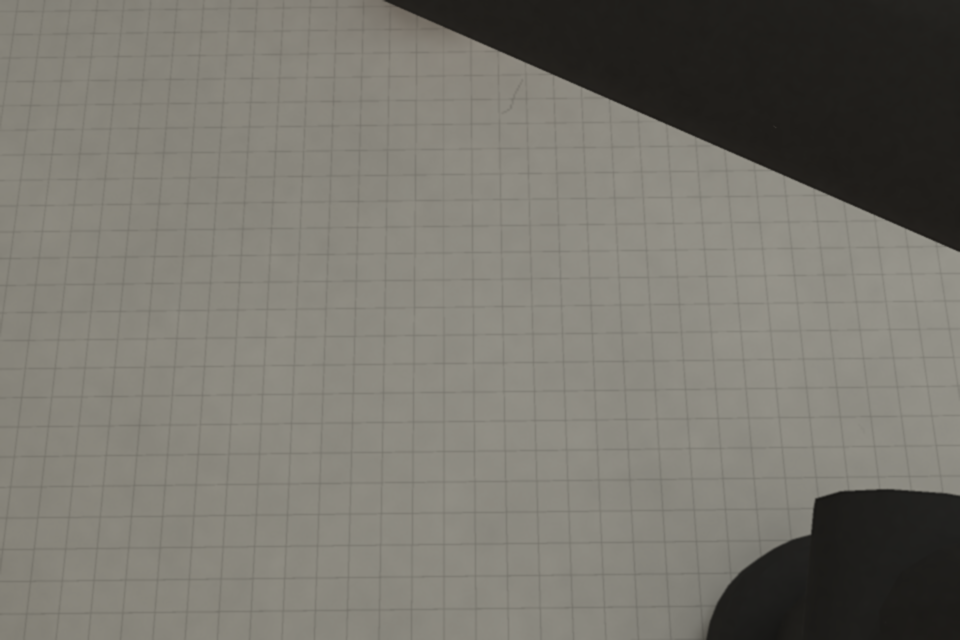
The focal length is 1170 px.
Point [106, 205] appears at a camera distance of 495 mm.
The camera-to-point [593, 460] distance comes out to 457 mm.
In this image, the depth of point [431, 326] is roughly 476 mm.
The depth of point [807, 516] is 449 mm.
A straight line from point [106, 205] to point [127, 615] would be 171 mm long.
